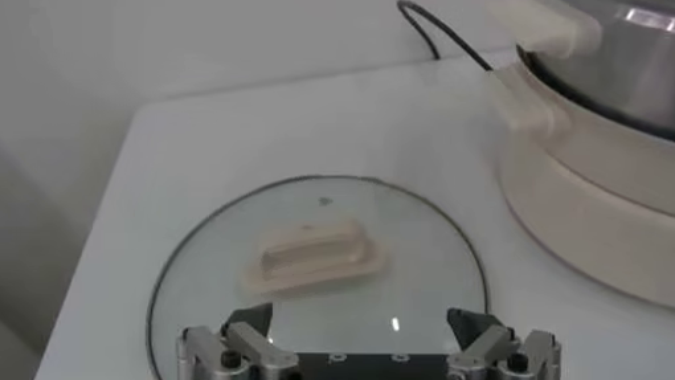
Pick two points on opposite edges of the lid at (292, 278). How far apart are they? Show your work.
Real span: about 27.5 cm
Opposite edges: (151, 303), (471, 248)
Apparent span = sqrt((471 - 151)^2 + (303 - 248)^2) = 325 px
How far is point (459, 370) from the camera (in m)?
0.15
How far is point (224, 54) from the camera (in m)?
0.59
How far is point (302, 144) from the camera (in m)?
0.51
